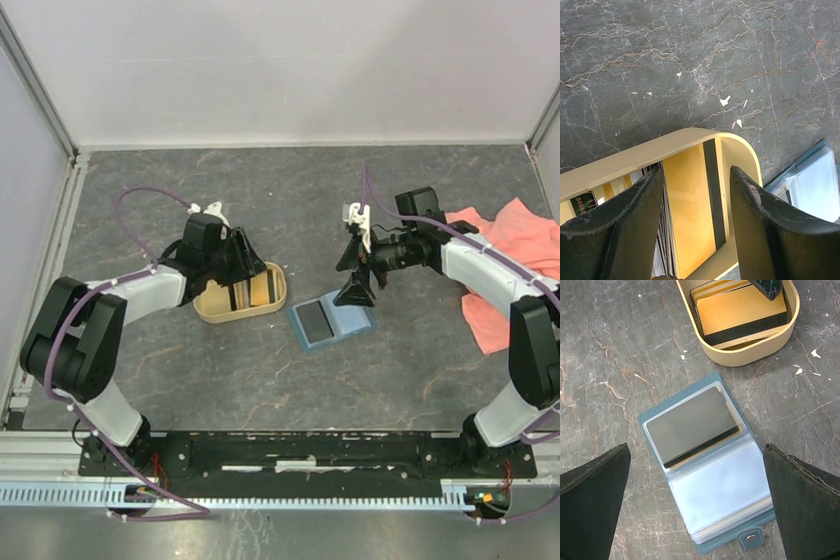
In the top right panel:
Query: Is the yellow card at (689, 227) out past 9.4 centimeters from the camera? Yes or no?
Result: Yes
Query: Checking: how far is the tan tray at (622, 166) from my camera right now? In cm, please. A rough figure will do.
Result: 13 centimeters
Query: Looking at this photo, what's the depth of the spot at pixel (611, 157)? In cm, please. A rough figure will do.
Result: 15 centimeters
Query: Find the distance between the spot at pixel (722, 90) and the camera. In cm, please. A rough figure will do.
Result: 20 centimeters
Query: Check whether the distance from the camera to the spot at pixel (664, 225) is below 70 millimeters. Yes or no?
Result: No
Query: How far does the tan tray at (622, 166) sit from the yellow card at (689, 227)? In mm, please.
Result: 64 millimeters
